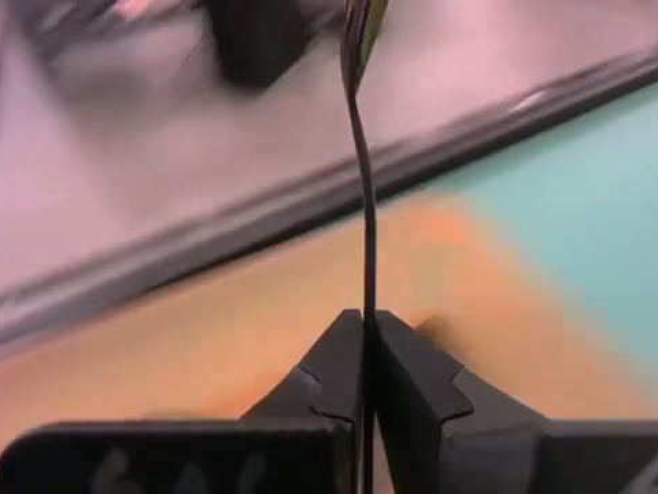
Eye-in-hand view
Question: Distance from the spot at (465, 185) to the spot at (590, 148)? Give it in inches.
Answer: 4.1

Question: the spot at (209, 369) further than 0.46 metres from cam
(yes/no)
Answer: No

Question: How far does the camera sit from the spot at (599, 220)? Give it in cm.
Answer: 28.1

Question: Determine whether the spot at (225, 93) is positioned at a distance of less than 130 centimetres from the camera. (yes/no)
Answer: No

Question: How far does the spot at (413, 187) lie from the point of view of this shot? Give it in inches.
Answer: 12.4

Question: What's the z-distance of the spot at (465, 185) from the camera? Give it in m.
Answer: 0.316

